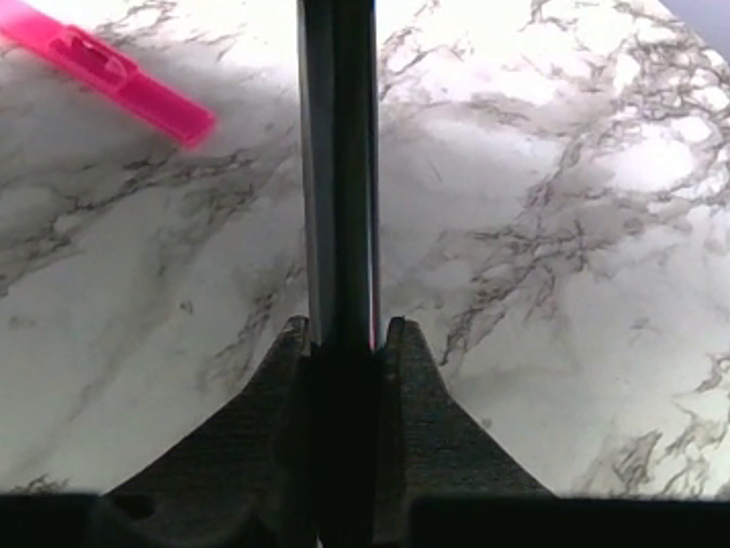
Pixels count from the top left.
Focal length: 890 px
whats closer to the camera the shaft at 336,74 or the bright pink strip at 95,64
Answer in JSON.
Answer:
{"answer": "shaft"}
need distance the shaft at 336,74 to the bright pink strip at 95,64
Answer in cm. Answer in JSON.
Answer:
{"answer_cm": 44.2}
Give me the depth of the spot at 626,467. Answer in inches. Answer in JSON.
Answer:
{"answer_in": 18.6}
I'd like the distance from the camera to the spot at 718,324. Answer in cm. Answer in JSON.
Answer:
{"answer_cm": 53.6}
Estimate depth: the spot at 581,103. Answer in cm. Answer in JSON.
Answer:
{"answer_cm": 60.3}
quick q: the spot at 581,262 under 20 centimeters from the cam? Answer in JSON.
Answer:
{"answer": false}
